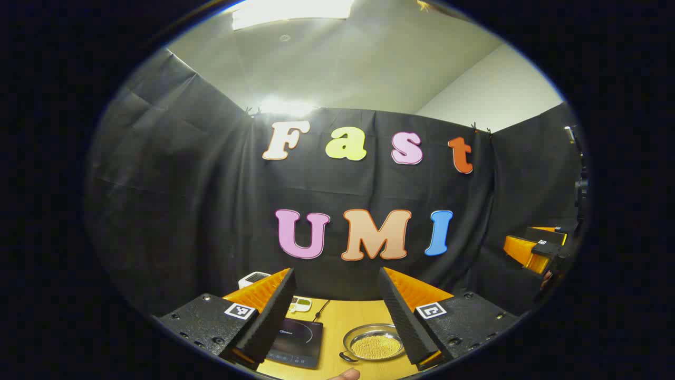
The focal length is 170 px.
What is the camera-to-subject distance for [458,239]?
732mm

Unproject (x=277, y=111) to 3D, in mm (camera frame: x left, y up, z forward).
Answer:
(429, 648, 1007)

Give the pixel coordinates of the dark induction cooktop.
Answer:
[296, 340]

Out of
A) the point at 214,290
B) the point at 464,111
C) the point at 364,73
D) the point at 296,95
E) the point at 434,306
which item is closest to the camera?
the point at 434,306

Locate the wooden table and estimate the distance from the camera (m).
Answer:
(337,316), 0.608 m

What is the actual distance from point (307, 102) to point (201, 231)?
7.894 feet

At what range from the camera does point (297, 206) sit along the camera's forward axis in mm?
849

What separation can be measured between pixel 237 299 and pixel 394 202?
0.800 metres

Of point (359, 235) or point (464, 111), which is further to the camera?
point (464, 111)

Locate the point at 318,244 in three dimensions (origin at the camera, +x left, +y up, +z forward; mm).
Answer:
(97, -297, 809)

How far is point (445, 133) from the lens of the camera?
0.818 m

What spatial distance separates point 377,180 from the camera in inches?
32.63

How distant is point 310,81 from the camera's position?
70.34 inches

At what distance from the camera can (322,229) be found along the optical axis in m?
0.814

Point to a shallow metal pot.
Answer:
(375,344)

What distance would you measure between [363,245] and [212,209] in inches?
32.45

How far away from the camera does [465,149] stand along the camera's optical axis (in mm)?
774

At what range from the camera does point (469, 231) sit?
2.345 feet

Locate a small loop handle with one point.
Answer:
(345, 357)

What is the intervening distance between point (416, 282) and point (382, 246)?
28.57 inches

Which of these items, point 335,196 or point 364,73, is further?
point 364,73
